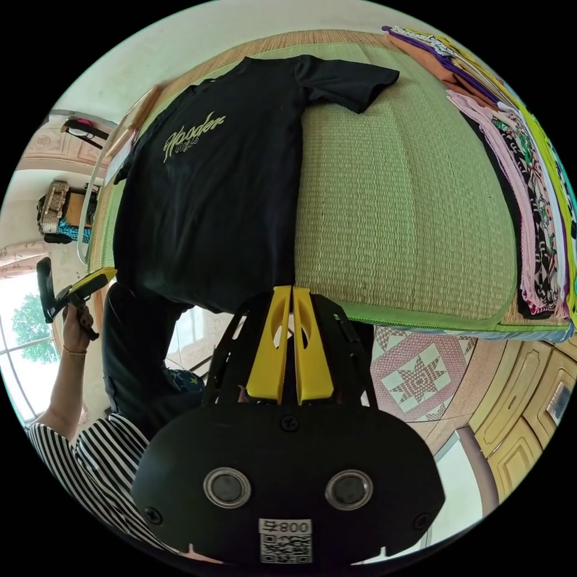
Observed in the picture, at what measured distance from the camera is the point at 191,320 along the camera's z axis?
4.228 ft

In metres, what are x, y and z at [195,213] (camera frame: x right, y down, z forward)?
(-0.189, -0.154, 0.280)

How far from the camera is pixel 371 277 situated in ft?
0.686

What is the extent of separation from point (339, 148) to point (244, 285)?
27.1 centimetres

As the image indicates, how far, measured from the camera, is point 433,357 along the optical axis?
2.382ft

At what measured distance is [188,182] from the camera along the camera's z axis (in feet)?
0.940

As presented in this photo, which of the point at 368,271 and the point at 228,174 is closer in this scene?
the point at 368,271

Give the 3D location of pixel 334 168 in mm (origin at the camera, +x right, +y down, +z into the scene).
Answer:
(66, -188, 212)

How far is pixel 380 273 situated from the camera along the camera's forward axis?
0.674ft

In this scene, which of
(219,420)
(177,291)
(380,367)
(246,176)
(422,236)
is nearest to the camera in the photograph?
(219,420)

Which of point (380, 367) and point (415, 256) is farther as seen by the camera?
point (380, 367)

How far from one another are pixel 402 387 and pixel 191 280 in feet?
3.872

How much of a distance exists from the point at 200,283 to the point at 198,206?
0.153 meters

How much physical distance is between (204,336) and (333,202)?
1.377 metres

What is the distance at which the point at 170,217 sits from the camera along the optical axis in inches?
11.94

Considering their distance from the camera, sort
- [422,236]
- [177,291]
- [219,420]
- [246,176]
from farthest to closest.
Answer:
[177,291], [246,176], [422,236], [219,420]

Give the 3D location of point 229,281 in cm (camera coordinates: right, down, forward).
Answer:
(-10.1, -1.8, 26.5)

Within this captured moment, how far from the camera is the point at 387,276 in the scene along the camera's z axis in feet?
0.664

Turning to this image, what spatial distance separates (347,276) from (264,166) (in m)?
0.224

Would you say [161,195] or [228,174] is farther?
[161,195]

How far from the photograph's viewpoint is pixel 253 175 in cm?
24.1

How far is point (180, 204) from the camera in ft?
0.965

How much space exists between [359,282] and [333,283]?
35mm
